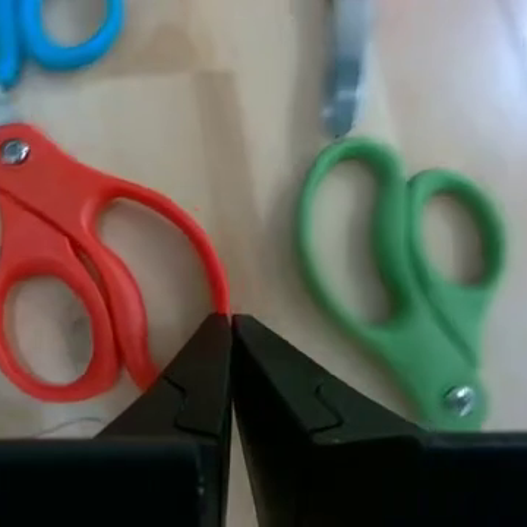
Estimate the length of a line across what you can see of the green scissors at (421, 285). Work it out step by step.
Actual span ≈ 4.9 cm
Edges: (303, 271), (492, 294)
Apparent span = √((492 − 303)² + (294 − 271)²) = 190 px
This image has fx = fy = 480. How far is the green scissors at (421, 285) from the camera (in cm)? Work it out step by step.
Distance = focal length × actual span ÷ apparent span = 480 × 4.9 ÷ 190 = 12.4 cm
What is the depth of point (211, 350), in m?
0.09
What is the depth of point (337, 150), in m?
0.12
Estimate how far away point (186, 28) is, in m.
0.14
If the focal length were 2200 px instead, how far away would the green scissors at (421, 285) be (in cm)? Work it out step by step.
Distance = focal length × actual span ÷ apparent span = 2200 × 4.9 ÷ 190 = 56.7 cm
